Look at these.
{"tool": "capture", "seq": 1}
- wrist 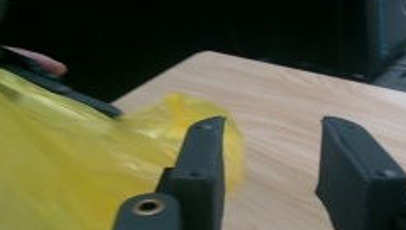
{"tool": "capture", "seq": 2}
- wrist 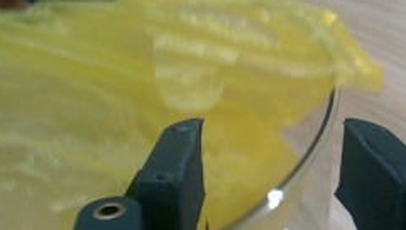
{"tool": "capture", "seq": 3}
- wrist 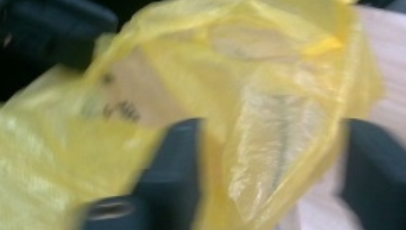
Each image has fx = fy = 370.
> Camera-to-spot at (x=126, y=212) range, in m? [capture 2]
~0.066 metres.
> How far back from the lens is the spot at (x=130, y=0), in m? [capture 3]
~1.224 metres.
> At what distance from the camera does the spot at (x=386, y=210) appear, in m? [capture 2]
~0.071 metres.
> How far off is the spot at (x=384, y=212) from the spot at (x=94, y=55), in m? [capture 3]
~0.150 metres.
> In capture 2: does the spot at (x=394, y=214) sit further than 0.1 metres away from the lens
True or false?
False.
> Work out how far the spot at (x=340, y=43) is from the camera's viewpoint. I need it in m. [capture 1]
~1.413 metres.
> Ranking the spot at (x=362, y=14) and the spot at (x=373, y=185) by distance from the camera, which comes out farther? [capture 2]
The spot at (x=362, y=14).
